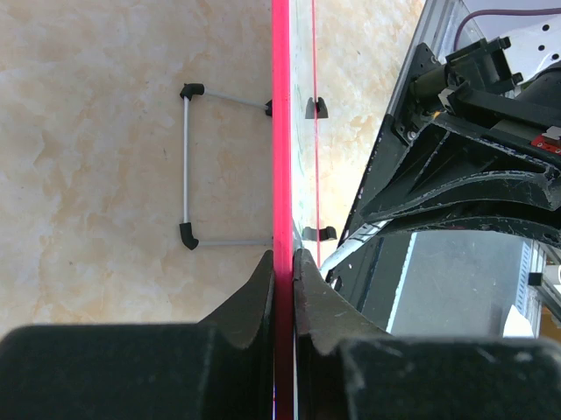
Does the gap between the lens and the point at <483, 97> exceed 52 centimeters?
No.
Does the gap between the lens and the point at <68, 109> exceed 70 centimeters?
No.
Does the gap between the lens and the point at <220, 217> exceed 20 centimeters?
Yes.
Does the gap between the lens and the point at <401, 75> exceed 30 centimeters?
Yes.
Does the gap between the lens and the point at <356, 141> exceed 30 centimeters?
Yes.
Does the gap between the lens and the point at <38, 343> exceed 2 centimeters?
Yes.
